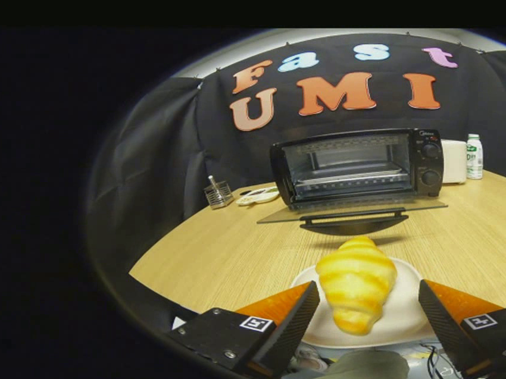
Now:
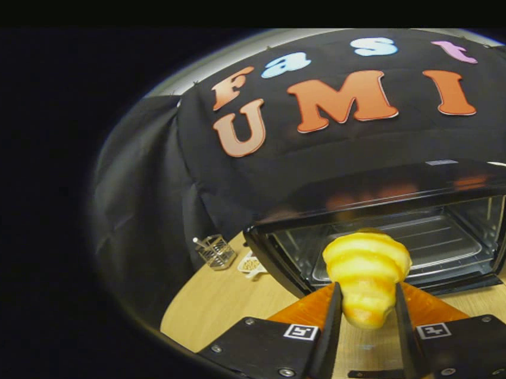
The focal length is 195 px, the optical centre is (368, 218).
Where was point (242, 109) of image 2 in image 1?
[258, 95]
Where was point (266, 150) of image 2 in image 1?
[270, 126]
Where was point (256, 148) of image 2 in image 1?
[263, 124]
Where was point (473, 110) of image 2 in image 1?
[438, 105]
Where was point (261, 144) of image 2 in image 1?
[268, 122]
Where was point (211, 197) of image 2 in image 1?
[214, 163]
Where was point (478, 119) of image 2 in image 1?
[441, 112]
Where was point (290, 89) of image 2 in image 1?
[298, 82]
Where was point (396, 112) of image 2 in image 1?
[374, 104]
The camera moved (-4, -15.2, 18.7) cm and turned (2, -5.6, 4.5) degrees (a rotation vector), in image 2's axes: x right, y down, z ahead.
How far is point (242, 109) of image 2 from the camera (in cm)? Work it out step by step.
Match in image 1: (258, 95)
Lens distortion: too large to triangulate
Estimated depth ≈ 59.0 cm
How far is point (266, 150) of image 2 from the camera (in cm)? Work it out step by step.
Match in image 1: (270, 126)
Lens distortion: too large to triangulate
Estimated depth ≈ 69.4 cm
